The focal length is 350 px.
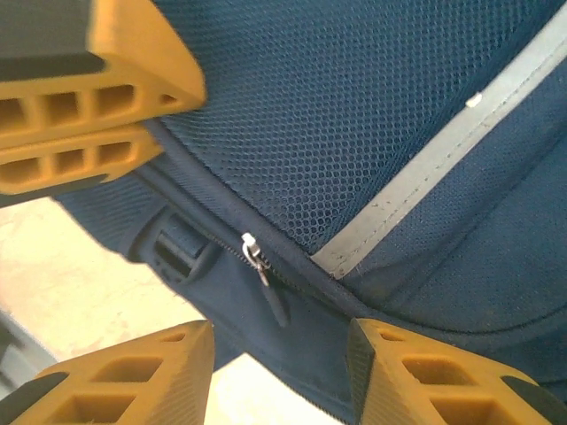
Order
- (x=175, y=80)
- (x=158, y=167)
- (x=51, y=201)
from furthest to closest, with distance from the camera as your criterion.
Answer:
(x=51, y=201), (x=158, y=167), (x=175, y=80)

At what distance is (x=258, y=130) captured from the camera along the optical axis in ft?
0.36

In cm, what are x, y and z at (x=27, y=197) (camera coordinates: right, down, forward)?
(-7.0, -0.4, 9.5)

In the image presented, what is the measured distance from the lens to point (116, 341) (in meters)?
0.24

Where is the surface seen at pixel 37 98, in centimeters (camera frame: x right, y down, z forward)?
(-5.2, -2.4, 7.4)

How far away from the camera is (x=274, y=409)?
18.9cm

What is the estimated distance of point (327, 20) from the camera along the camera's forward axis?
4.35 inches

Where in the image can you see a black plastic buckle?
(174, 247)

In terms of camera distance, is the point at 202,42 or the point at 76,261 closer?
the point at 202,42

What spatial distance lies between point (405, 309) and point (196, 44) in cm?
11.2

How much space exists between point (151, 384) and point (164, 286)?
6.96 inches

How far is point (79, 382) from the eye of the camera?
61 millimetres

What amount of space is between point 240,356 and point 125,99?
0.16m

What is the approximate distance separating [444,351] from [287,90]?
0.274 feet

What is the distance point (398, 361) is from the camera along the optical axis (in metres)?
0.07

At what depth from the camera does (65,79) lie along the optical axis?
0.07m

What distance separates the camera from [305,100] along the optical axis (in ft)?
0.36
